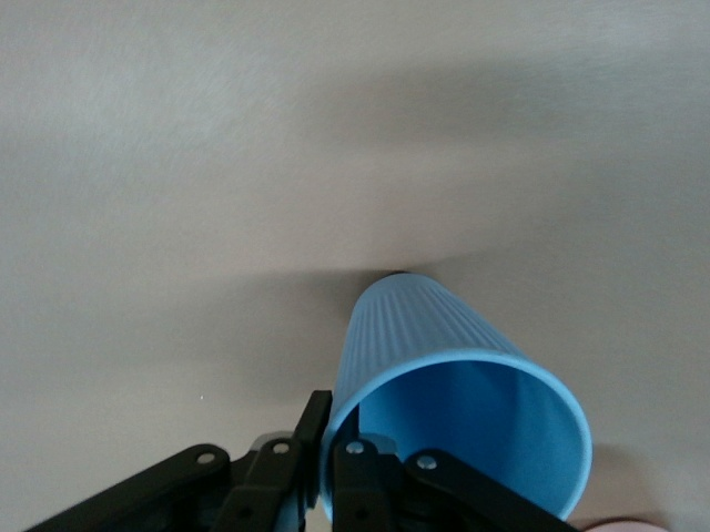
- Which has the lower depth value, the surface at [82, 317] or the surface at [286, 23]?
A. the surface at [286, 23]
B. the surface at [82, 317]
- A
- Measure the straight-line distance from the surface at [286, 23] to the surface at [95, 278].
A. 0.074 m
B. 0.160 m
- B
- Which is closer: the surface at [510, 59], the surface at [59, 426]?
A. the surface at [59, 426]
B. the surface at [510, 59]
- B
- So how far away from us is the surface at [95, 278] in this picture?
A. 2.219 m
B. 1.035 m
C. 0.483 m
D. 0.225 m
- D
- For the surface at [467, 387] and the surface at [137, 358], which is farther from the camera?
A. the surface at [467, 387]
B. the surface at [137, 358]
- B
